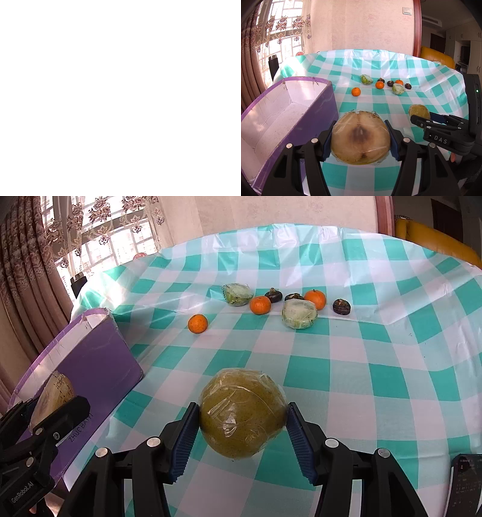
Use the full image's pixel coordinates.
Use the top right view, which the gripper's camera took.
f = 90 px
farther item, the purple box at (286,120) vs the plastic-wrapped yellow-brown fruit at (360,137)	the purple box
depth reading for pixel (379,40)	80.8 cm
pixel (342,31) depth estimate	85.5 cm
